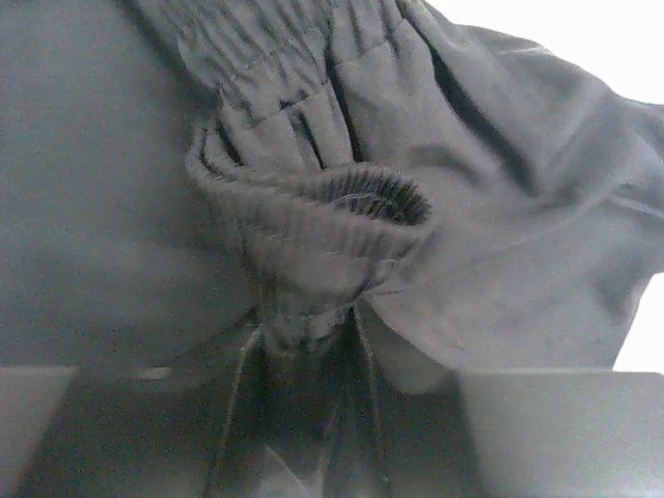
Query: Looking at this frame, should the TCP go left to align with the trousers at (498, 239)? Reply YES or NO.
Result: NO
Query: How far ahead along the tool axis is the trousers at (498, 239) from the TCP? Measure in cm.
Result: 5.5 centimetres
